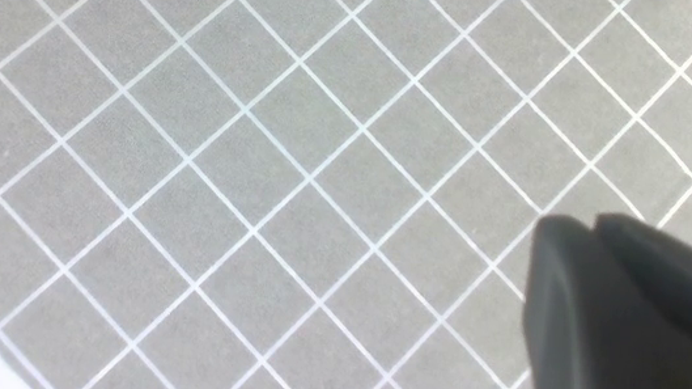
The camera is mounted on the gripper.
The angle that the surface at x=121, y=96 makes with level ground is 0 degrees.
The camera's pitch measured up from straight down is 14 degrees.
